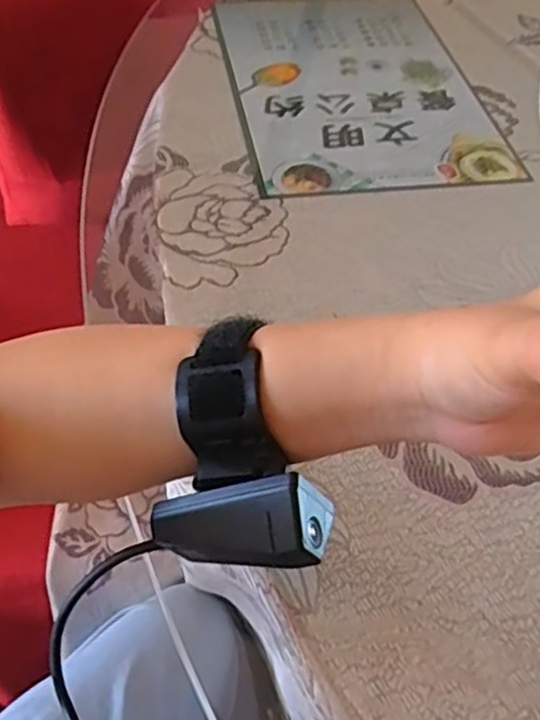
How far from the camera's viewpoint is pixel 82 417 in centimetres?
29.6

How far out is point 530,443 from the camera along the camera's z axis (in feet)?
0.83

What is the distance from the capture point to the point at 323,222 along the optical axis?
1.554 ft

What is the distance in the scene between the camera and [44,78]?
0.92m

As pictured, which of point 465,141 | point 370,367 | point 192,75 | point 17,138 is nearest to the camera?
point 370,367

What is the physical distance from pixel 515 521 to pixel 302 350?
14.6 centimetres

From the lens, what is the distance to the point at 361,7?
0.69 metres

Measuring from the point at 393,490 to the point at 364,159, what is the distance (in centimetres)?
27.7

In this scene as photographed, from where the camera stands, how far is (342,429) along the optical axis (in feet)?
0.90

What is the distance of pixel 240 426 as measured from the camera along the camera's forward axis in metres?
0.28

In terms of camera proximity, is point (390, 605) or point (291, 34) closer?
point (390, 605)

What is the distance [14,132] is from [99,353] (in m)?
0.76

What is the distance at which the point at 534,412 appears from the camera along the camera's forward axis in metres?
0.24

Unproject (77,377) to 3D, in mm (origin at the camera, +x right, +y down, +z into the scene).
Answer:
(-81, 7, 301)

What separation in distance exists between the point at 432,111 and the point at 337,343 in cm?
37.4

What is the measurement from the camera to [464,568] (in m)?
0.32

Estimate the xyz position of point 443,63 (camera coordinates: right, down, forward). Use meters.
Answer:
(0.149, -0.255, 0.618)

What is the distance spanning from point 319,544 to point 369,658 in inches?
2.39

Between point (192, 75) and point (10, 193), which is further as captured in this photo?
point (10, 193)

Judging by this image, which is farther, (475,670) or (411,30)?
(411,30)

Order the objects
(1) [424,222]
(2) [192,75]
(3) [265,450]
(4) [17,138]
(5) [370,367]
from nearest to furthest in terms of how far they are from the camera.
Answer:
1. (5) [370,367]
2. (3) [265,450]
3. (1) [424,222]
4. (2) [192,75]
5. (4) [17,138]

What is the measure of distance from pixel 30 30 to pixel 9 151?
0.16m

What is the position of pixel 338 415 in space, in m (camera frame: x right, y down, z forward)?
(0.026, 0.021, 0.271)
